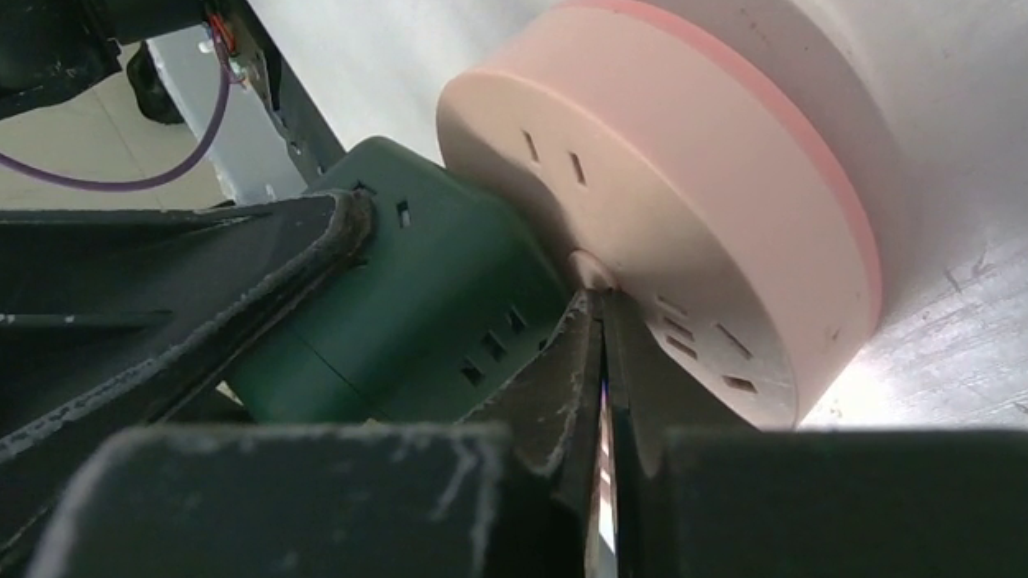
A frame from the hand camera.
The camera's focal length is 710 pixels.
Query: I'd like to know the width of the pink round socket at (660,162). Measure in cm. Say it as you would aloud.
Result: five centimetres
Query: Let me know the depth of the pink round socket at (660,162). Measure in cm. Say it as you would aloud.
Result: eleven centimetres
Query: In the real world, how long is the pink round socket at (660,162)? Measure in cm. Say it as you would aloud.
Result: eight centimetres
